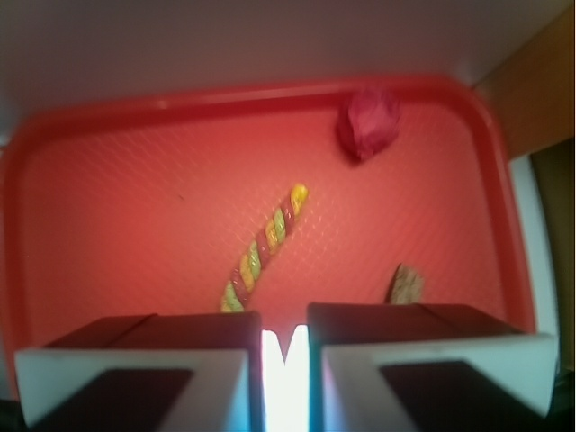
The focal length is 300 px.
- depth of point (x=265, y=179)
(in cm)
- ~23.4 cm.
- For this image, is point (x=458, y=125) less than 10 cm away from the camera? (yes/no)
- No.
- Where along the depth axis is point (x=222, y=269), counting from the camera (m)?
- ~0.224 m.
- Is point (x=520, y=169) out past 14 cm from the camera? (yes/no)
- Yes.
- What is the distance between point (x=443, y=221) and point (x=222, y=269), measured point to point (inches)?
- ~7.2 in.
